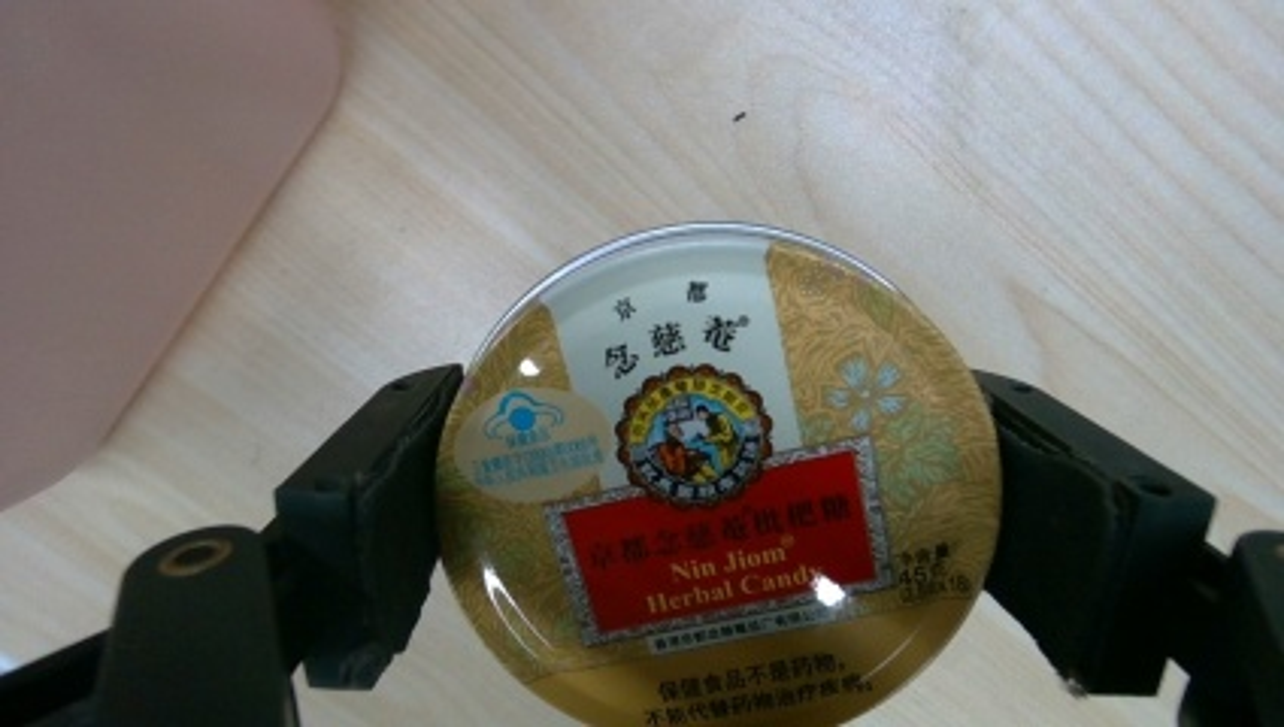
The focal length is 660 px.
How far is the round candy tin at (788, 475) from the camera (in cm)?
7.2
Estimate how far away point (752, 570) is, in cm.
7.2
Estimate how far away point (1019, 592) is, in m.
0.07
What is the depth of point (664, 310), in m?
0.07
